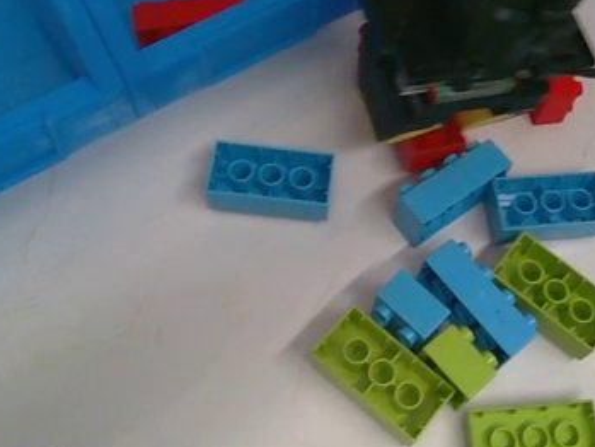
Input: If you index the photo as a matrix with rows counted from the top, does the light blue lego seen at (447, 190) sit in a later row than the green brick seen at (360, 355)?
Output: no
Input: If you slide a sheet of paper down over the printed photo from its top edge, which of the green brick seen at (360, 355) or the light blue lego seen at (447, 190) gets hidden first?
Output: the light blue lego
